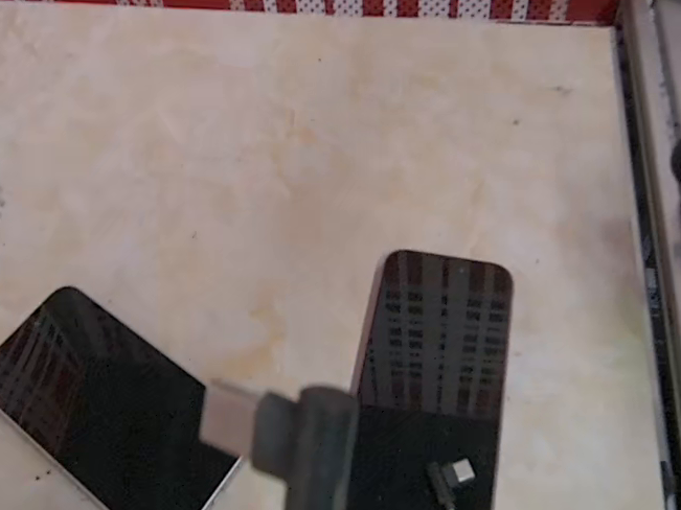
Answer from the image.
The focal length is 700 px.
Question: is the spot at [317, 438] further away than 20 centimetres from cam
Answer: no

Question: Looking at this photo, what's the depth of the spot at [639, 338], in centimeters?
Answer: around 38 centimetres

Question: Depth to the spot at [526, 242], please. Use centimeters.
Answer: around 41 centimetres

Question: quick q: the spot at [223, 98] under 26 centimetres from the cam?
Answer: no

